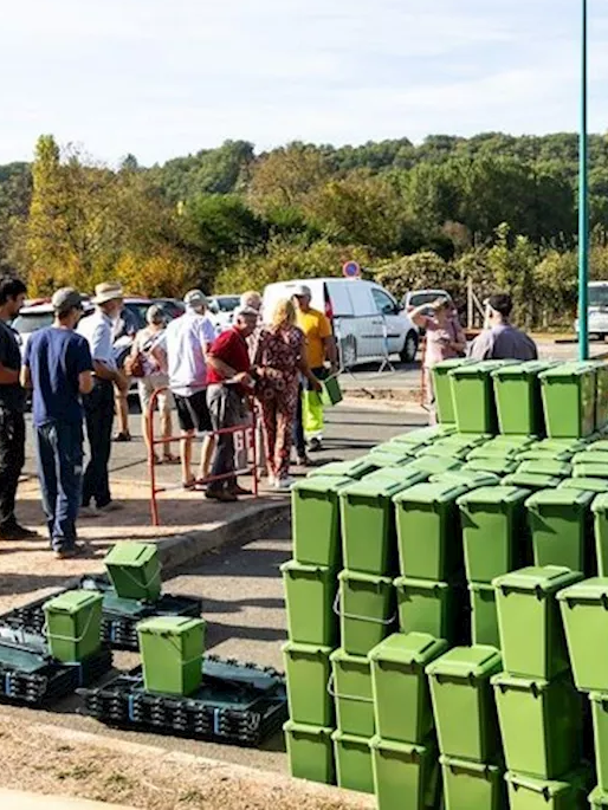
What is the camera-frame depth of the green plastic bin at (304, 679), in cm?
521.9
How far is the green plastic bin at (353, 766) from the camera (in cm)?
506.2
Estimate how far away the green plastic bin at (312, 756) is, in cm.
520.3
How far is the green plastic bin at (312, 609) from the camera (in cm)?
527.3
